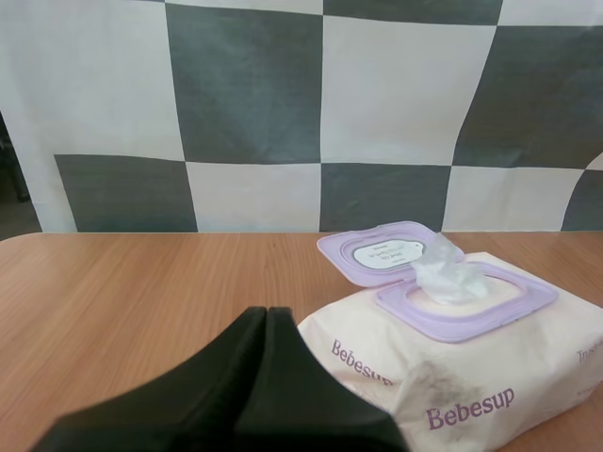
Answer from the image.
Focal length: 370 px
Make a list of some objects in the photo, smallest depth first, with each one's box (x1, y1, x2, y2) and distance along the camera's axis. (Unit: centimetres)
1. white wet wipes pack: [299, 253, 603, 452], 19.1 cm
2. checkered cloth: [0, 0, 603, 231], 38.8 cm

